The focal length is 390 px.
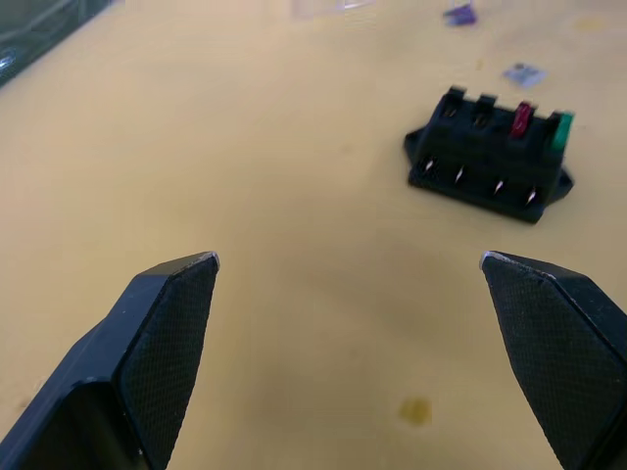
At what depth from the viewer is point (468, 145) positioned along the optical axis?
0.553 feet

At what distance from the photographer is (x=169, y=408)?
0.232 ft

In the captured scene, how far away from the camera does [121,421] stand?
0.191 ft

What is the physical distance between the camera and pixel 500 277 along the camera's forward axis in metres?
0.094

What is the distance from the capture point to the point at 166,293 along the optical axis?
7.0cm

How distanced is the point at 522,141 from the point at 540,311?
0.110 meters

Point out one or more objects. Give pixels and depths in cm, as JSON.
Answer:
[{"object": "red fuse", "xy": [521, 117], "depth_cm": 16.5}, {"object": "green fuse", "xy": [560, 126], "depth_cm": 15.8}]

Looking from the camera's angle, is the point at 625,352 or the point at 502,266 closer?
the point at 625,352

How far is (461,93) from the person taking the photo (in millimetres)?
181

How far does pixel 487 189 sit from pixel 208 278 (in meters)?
0.139

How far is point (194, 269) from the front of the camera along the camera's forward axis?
0.085 metres

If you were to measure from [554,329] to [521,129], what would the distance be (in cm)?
11.8

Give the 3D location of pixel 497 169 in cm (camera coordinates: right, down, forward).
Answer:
(8.1, -2.8, 17.0)

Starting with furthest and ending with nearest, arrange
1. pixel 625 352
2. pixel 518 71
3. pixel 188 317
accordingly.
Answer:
1. pixel 518 71
2. pixel 188 317
3. pixel 625 352

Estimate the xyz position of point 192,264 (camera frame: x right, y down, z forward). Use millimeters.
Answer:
(-27, 7, 85)

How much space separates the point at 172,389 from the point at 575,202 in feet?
0.658

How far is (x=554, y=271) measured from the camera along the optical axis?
7.8cm

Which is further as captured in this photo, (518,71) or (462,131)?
(518,71)
